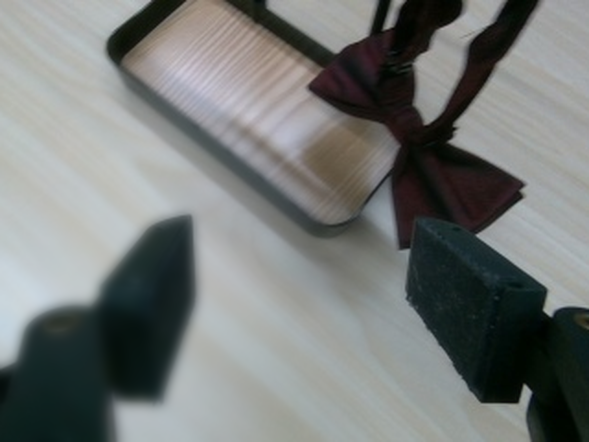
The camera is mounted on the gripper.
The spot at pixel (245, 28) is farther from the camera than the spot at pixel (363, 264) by four centimetres.
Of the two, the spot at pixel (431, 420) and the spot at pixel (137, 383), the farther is the spot at pixel (431, 420).
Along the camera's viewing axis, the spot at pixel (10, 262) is twenty-four centimetres out.
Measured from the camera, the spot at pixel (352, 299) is twenty-four centimetres away.
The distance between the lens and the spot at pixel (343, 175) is twenty-six centimetres.
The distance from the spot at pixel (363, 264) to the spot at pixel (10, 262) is twenty-two centimetres.
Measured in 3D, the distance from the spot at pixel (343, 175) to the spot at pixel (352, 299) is eight centimetres.
